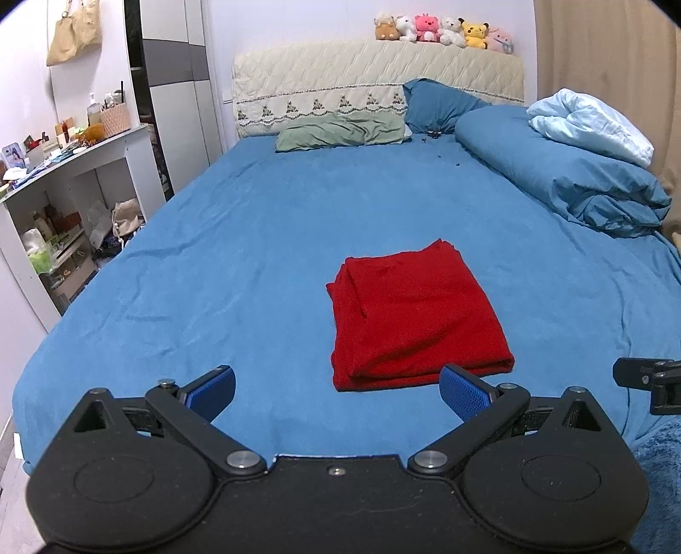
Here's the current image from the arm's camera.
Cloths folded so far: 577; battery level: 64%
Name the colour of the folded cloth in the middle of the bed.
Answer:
Red
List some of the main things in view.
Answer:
Bed, pillows, folded cloth, plush toys, desk, curtain, hanging bag
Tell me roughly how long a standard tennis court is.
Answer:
A standard tennis court is about 23.8 metres (78 feet) long.
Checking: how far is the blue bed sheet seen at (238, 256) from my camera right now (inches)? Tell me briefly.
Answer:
Depth: 24.5 inches.
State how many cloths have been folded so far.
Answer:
577 cloths
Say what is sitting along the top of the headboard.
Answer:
A row of plush toys
